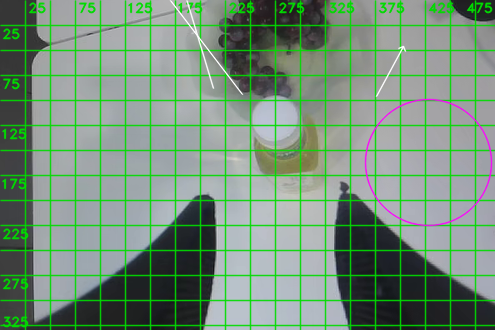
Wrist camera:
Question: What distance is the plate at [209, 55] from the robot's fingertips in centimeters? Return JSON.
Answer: {"answer_cm": 44.5}

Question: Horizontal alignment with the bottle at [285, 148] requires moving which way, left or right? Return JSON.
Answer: {"answer": "right"}

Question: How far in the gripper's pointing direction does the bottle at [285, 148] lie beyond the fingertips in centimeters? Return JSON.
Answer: {"answer_cm": 20.4}

